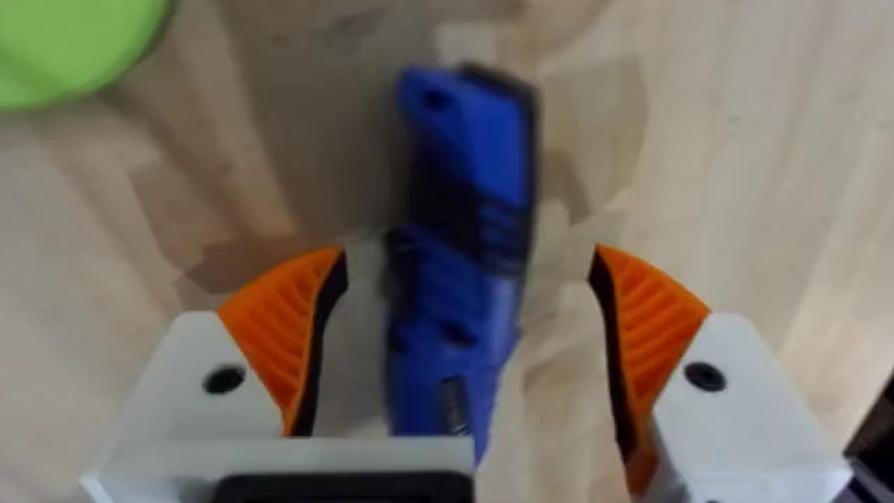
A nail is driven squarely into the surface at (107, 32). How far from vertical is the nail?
approximately 1 degree
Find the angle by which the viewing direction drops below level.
approximately 49 degrees
